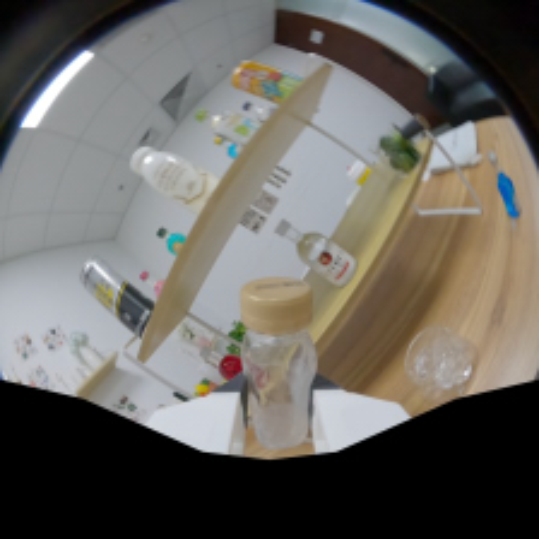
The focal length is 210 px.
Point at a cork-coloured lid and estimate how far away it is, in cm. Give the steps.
Pixel: (270, 306)
Edges: (241, 305), (311, 305)
Apparent size = 311 - 241 = 70 px
True size ≈ 2.9 cm
Depth = focal length × true size / apparent size = 210 × 2.9 / 70 = 8.7 cm
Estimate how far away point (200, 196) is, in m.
0.208
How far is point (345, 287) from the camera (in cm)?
22.4
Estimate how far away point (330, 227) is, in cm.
201.1
